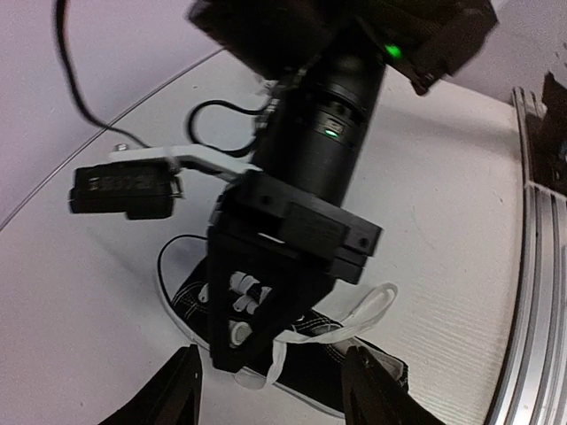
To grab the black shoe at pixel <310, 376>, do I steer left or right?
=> right
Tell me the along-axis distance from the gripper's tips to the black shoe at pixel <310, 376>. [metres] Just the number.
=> 0.064
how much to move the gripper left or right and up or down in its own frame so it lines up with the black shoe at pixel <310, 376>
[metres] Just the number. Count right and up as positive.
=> 0.025, -0.113
